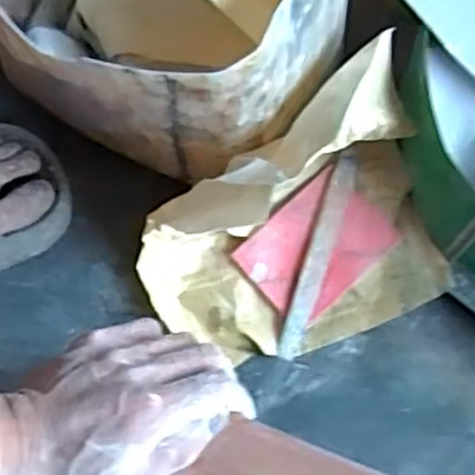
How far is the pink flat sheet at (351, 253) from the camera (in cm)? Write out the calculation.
Endpoints: (270, 305), (387, 197)
Real span ~ 11.5 cm
Span in the image = sqrt((387 - 270)**2 + (305 - 197)**2) = 159 px
Focal length ~ 760 px
Depth = focal length * real span / span in the image = 760 * 11.5 / 159 = 55.0 cm
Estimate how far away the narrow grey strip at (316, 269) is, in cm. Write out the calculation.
Endpoints: (350, 152), (285, 361)
Real span ~ 15.6 cm
Span in the image = sqrt((350 - 285)**2 + (361 - 152)**2) = 219 px
Depth = focal length * real span / span in the image = 760 * 15.6 / 219 = 54.1 cm
